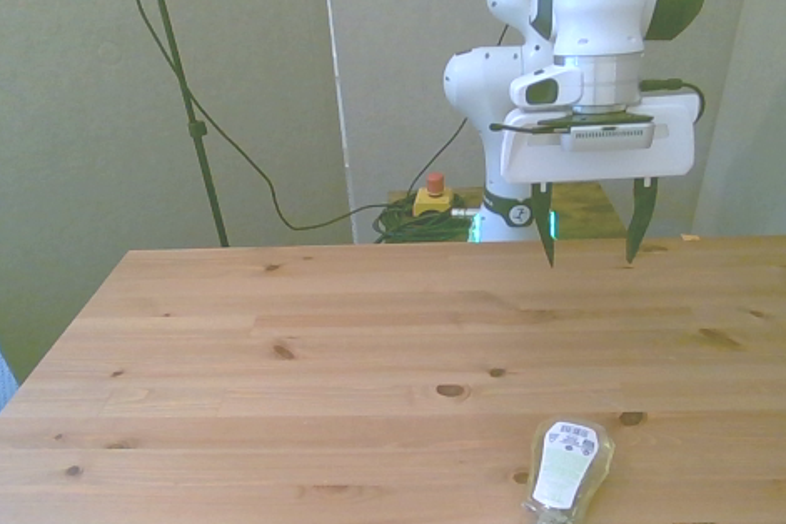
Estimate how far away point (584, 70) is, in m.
0.625
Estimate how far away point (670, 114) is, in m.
0.657
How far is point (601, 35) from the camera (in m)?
0.611
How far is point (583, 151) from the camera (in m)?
0.678
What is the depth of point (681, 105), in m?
0.655
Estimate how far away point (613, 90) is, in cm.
62.8
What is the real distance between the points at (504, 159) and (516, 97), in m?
0.065
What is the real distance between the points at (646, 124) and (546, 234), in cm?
15.1
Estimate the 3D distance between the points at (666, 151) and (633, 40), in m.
0.118
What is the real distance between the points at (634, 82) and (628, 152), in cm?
7.2
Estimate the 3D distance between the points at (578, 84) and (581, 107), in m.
0.023
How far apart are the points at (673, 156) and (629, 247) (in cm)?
10.8
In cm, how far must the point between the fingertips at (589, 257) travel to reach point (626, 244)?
4.3
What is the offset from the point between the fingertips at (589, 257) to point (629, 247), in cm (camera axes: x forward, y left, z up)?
-1.9, -3.9, 1.0
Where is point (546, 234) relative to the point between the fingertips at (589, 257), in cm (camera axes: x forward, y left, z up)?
-2.0, 5.3, 2.5
